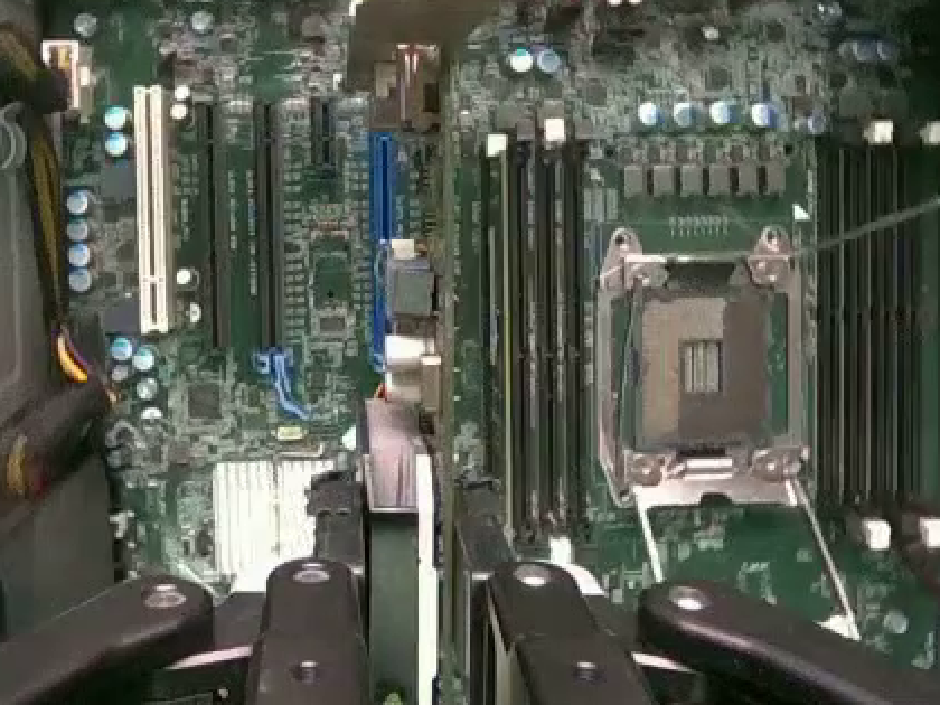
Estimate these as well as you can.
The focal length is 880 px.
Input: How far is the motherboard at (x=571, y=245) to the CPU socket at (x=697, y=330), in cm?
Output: 5.6
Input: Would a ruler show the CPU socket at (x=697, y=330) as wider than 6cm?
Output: yes
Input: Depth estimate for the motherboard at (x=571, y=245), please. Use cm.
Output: 31.6
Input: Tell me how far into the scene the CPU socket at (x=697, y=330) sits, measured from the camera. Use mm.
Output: 320
